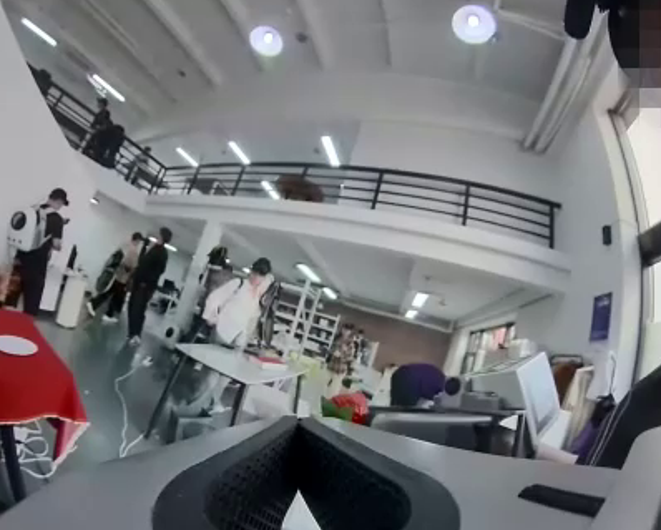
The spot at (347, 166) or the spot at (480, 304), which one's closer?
The spot at (347, 166).
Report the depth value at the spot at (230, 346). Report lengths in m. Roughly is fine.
About 2.0 meters.
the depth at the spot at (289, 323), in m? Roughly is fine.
About 3.5 meters.
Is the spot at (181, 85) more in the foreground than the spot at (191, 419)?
No.
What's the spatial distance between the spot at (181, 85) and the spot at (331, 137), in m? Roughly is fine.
About 4.0 meters.
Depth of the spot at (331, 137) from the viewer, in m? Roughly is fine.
About 4.5 meters.
